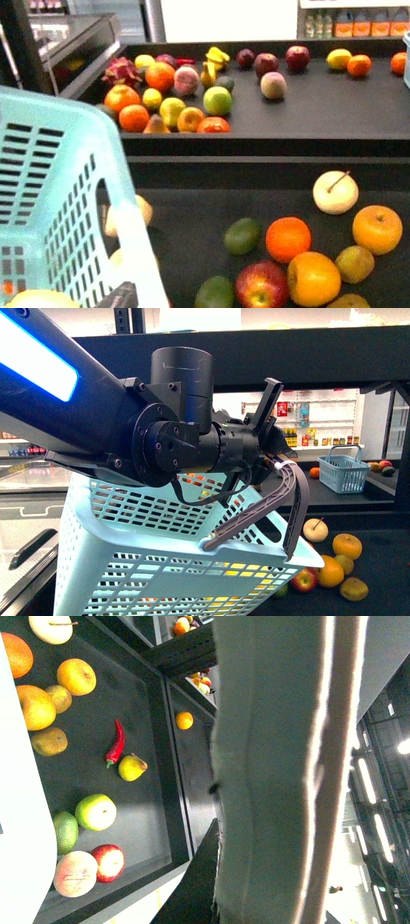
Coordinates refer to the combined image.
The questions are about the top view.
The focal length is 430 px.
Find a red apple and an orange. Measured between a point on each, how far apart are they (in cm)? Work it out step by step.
Red apple: pixel (262, 287), depth ~ 65.4 cm
Orange: pixel (312, 279), depth ~ 66.6 cm
Gap across the image ~ 7.8 cm
Depth gap = 66.6 - 65.4 = 1.2 cm
Straight-line distance = sqrt(gap across the image**2 + depth gap**2) = sqrt(7.8**2 + 1.2**2) = 7.9 cm
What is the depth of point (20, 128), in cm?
46.7
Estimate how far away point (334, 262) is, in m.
0.78
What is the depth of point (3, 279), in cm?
53.5
